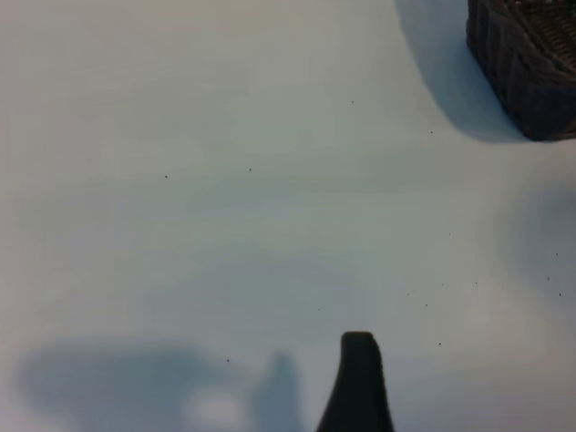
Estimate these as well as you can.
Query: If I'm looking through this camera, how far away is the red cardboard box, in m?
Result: Not found
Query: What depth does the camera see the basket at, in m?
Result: 0.330 m
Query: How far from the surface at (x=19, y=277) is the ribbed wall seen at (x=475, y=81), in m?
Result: Ribbed wall not found
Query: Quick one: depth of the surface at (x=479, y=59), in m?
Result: 0.394 m
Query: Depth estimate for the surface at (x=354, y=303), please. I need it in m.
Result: 0.297 m
